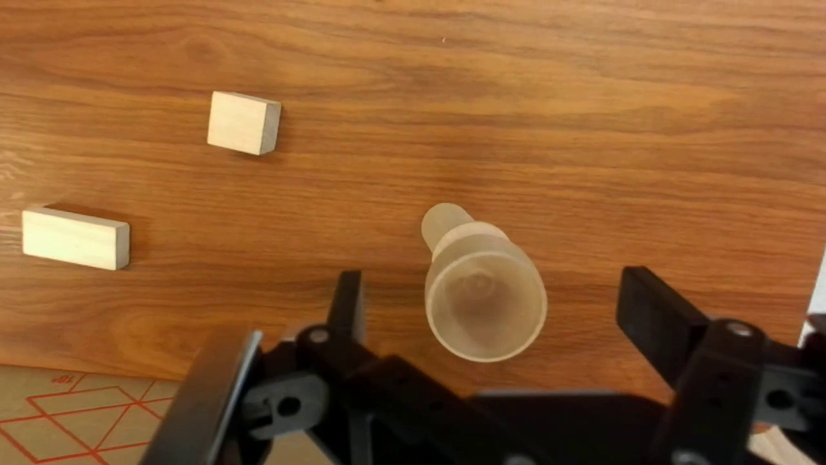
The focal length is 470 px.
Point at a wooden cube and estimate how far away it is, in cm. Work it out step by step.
Location: (245, 115)
Endpoints: (210, 118), (277, 129)
Size in the image = sqrt((277 - 210)**2 + (129 - 118)**2) = 68 px
Actual size ~ 3.7 cm
Depth = focal length * actual size / size in the image = 470 * 3.7 / 68 = 25.6 cm
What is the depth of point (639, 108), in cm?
27.9
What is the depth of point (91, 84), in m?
0.291
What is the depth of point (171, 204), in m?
0.309
